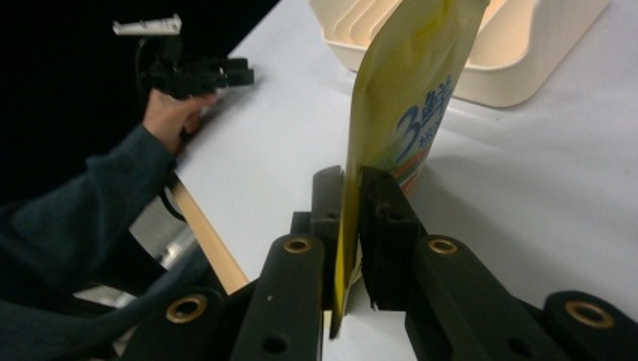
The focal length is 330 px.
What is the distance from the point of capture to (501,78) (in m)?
0.22

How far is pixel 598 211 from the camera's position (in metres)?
0.18

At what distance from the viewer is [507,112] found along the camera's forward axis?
0.815 feet

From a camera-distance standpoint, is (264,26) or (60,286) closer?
(60,286)

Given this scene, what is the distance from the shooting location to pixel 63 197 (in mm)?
437

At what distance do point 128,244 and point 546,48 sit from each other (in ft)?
1.81

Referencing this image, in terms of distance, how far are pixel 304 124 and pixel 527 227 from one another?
0.25m

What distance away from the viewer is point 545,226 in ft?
0.64

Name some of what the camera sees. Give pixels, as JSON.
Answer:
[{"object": "pouch", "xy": [402, 91]}]

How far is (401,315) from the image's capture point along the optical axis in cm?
21.2

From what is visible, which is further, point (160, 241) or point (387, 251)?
point (160, 241)

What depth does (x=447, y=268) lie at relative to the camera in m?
0.06

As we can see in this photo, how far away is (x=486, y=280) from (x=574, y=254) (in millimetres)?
165

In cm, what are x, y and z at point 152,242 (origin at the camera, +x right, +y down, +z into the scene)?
(-74.6, 28.4, 146.8)

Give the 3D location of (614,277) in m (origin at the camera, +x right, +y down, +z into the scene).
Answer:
(0.152, 0.050, 0.167)

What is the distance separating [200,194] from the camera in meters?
0.41

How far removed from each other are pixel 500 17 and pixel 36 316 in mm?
491

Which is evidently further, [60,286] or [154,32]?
[60,286]
